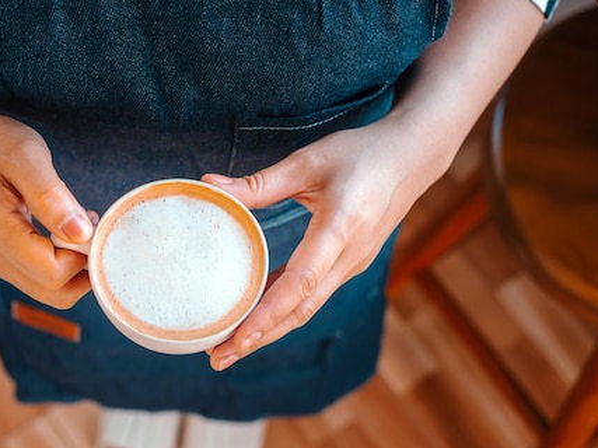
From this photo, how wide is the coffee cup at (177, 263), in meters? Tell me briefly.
Best guess: 0.093 m.
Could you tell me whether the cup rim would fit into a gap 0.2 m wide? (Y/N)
Y
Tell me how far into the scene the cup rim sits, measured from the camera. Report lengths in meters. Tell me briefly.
About 0.701 m from the camera.
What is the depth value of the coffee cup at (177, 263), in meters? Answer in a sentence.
The camera is 0.707 m from the coffee cup at (177, 263).
